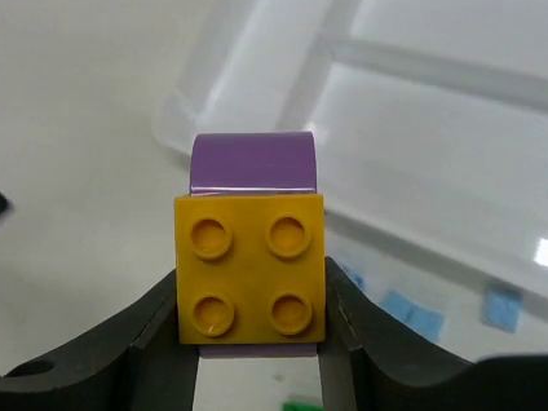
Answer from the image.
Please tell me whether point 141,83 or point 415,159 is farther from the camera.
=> Point 141,83
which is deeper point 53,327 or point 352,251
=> Point 53,327
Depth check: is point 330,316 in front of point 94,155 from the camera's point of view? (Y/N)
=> Y
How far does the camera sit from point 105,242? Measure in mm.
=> 408 mm
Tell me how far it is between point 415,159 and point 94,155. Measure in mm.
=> 274 mm
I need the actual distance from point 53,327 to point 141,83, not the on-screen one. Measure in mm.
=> 214 mm
